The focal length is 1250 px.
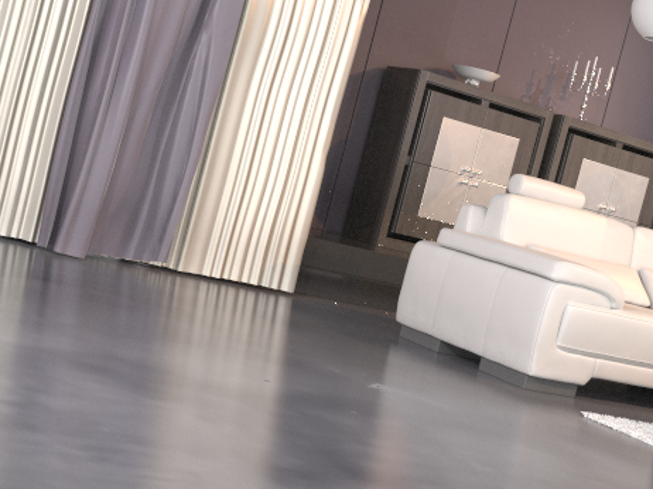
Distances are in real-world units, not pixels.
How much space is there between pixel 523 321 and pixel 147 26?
2.04m

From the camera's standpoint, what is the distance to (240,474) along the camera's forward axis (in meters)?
2.51

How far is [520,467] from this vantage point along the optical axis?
339cm

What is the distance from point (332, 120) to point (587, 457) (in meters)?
2.84

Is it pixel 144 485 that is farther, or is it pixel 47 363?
pixel 47 363

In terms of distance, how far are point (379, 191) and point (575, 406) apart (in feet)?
9.32

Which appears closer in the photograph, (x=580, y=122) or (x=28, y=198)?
(x=28, y=198)

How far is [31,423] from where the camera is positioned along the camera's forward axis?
246 cm

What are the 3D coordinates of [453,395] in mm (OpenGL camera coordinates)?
(432, -517, -4374)

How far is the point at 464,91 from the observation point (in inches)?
300

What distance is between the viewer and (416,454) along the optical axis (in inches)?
125

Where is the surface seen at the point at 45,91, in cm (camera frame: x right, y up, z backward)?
(-124, 68, -546)

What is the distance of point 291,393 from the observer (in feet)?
11.7

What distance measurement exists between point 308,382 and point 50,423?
1.43 meters

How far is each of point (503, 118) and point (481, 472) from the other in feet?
15.9

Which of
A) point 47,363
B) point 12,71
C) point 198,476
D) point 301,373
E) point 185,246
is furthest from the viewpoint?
point 185,246

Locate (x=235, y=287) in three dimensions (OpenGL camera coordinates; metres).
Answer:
(-0.44, -0.21, -5.99)

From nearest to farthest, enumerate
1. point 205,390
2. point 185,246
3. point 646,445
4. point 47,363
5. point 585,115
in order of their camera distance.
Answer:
point 47,363
point 205,390
point 646,445
point 185,246
point 585,115

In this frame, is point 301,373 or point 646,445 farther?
point 646,445

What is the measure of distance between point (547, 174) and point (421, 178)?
1.00 metres

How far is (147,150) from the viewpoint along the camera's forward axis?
567 cm

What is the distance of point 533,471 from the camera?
3.38m

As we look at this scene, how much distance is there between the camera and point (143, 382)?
124 inches
